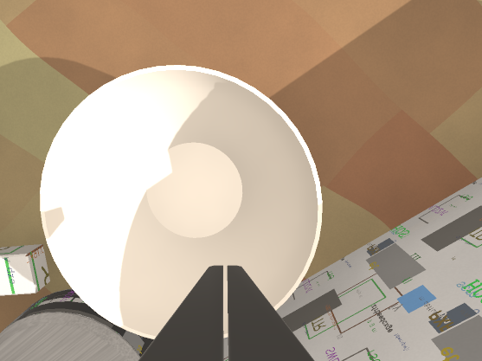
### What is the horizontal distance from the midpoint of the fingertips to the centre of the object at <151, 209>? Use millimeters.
21 mm.

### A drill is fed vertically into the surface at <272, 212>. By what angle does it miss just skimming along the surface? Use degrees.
33 degrees.

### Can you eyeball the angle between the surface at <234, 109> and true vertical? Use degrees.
29 degrees.

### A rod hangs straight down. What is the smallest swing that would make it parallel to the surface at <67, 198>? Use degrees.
25 degrees.

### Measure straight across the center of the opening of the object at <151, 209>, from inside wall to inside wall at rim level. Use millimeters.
101 mm.

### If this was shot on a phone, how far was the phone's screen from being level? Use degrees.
9 degrees.

